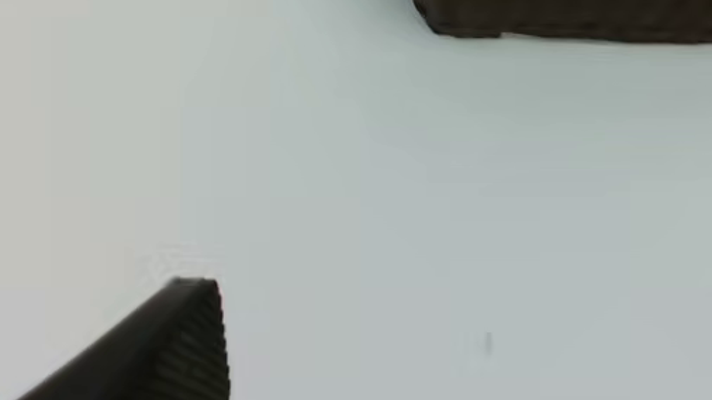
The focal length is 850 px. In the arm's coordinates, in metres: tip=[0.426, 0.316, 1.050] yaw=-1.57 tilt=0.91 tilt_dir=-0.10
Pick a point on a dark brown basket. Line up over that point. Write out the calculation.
Dark brown basket: at (590, 14)
Going straight down, the gripper lands: below the picture
Gap right in the picture ~ 0.117 m
Gap up in the picture ~ 0.253 m
Picture right, in the arm's axes = (cos(yaw), sin(yaw)) = (cos(-1.57), sin(-1.57)) = (0.001, -1.000)
Picture up, in the arm's axes = (-sin(yaw), cos(yaw)) = (1.000, 0.001)
Move = gap right * picture right + gap up * picture up = 0.117 * (0.001, -1.000) + 0.253 * (1.000, 0.001) = (0.253, -0.117) m
Goal = tip + move = (0.426, 0.316) + (0.253, -0.117) = (0.679, 0.199) m
Distance to move = sqrt(0.253**2 + (-0.117)**2) = 0.279 m
Already lined up (within 0.02 m)? 0.279 >= 0.02, so no
